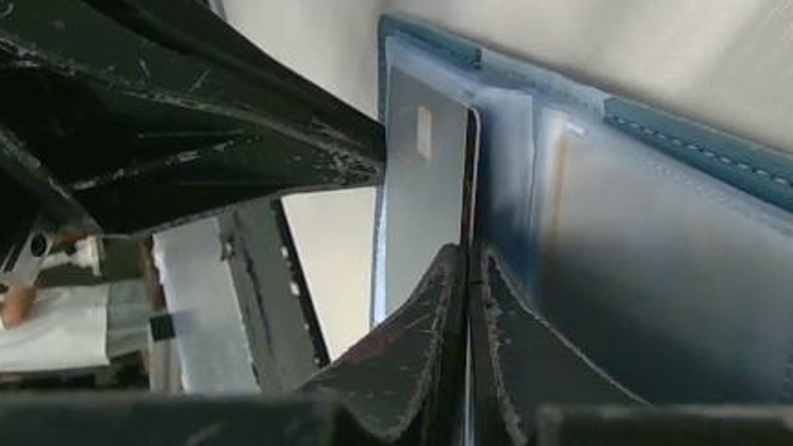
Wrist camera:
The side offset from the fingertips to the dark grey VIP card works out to 0.3 inches to the left.
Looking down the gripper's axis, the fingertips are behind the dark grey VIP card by 1.2 inches.
